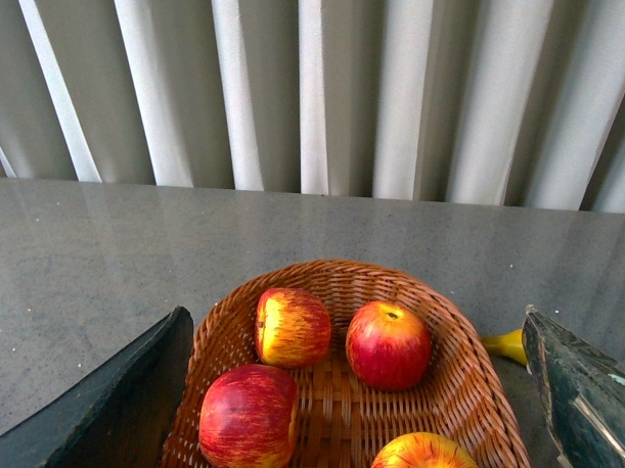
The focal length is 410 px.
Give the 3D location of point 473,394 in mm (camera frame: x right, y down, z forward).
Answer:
(117, 117, 294)

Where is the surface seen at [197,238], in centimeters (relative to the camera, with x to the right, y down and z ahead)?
(-16.7, 0.7, 59.5)

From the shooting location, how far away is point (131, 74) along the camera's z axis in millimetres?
634

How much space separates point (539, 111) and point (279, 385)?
58.6cm

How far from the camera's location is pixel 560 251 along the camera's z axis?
0.56 metres

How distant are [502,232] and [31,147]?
833 mm

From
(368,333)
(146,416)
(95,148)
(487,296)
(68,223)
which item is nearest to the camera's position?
(146,416)

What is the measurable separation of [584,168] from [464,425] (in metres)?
0.51

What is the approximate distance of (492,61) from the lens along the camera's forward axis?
564mm

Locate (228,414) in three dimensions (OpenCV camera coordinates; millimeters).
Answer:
(-52, 112, 252)

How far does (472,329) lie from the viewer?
12.93 inches

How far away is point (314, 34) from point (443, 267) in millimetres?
359

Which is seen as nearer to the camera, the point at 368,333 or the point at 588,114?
the point at 368,333

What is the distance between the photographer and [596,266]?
532 mm

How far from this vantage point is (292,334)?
0.33 metres

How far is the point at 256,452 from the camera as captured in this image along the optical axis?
0.25 m

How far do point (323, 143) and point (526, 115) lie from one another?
0.31m

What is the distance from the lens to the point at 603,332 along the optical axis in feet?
1.41

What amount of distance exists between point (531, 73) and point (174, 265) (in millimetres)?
550

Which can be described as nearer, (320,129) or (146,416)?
(146,416)

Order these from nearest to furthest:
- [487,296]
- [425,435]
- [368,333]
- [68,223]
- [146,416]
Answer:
[146,416] → [425,435] → [368,333] → [487,296] → [68,223]

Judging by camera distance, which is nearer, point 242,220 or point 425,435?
point 425,435

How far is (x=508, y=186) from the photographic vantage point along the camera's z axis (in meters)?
0.67
